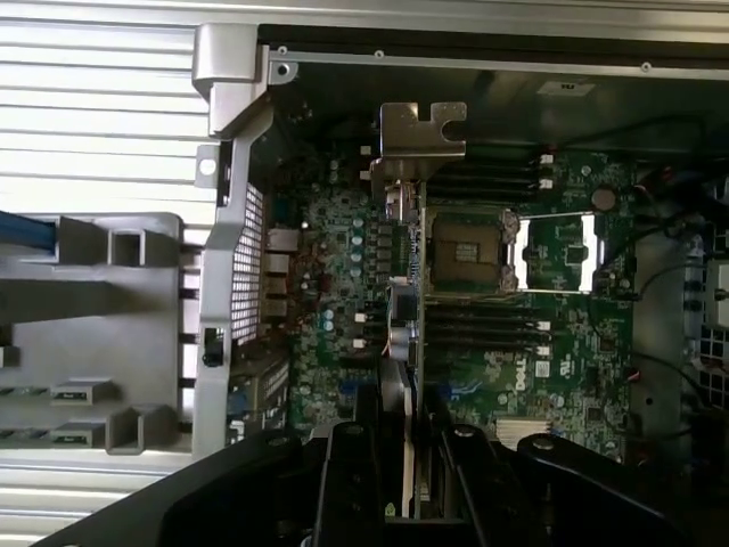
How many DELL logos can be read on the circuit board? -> One
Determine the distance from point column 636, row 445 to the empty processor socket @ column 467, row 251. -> Around 21.1 cm.
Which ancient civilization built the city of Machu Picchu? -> The Inca
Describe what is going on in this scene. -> A black gripper holds an expansion card with a metal bracket above an open computer case. Inside the case is a green circuit board with memory slots, a processor socket and cables. To the left is a grey fixture on a ribbed metal surface.
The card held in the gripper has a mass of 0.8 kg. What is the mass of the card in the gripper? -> 0.8 kg
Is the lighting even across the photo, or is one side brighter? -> The left side is brighter
